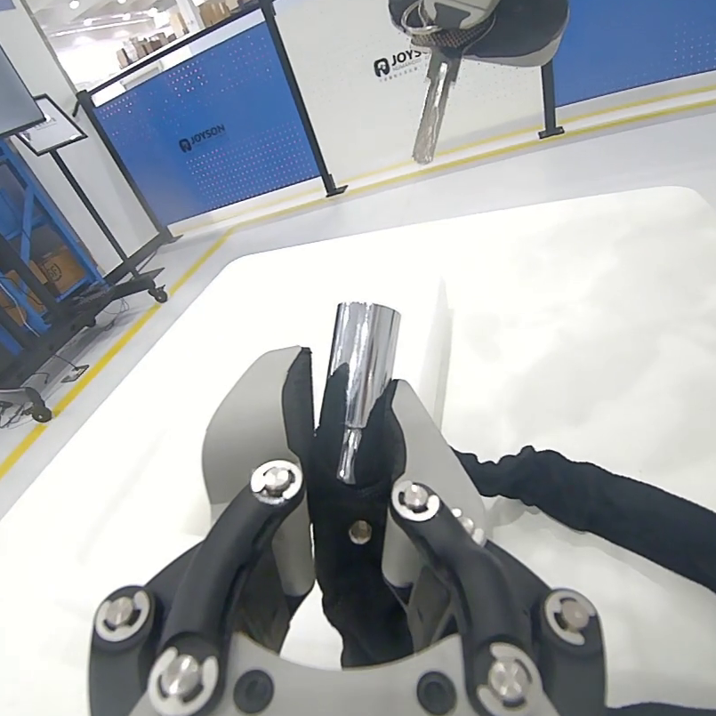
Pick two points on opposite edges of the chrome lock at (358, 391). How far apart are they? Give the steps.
Physical size ≈ 4.9 cm
Edges: (347, 483), (369, 303)
Size in pixels = sqrt((369 - 347)^2 + (483 - 303)^2) = 181 px
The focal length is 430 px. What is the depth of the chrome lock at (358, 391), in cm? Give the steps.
Distance from the camera = focal length * physical size / size in pixels = 430 * 4.9 / 181 = 11.6 cm
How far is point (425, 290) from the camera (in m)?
0.350
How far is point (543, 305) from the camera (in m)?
0.361
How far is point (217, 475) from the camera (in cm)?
8.8
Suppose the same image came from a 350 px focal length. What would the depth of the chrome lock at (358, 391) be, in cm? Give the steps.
Distance from the camera = focal length * physical size / size in pixels = 350 * 4.9 / 181 = 9.5 cm
